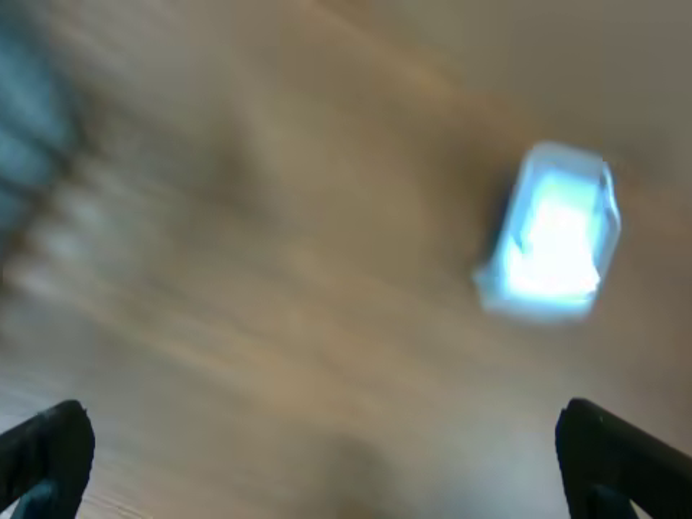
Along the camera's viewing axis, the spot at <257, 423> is 16.3 in out.
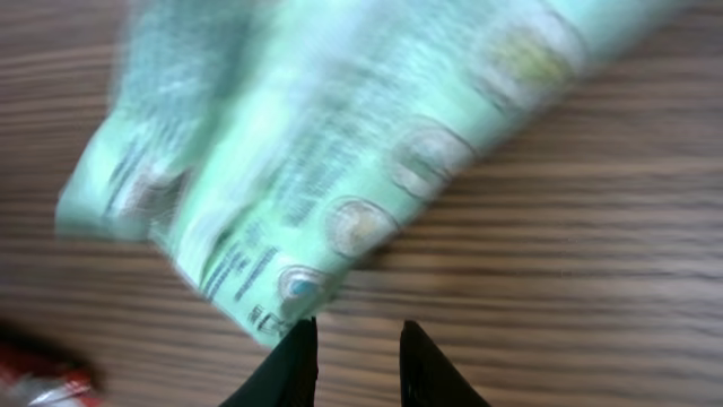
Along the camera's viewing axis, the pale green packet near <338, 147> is 3.4 in out.
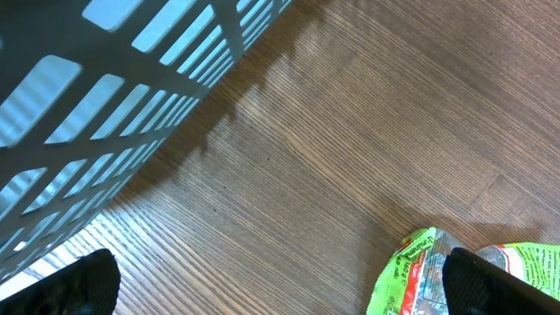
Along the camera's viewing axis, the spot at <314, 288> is 11.5 in out.
